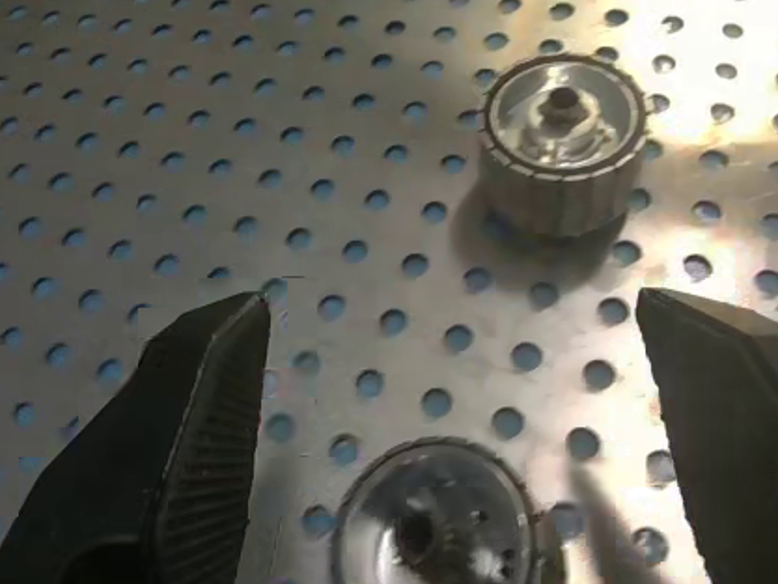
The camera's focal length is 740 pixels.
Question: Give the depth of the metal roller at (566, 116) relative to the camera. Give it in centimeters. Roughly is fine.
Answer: 15 cm

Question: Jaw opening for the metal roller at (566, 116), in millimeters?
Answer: 32 mm

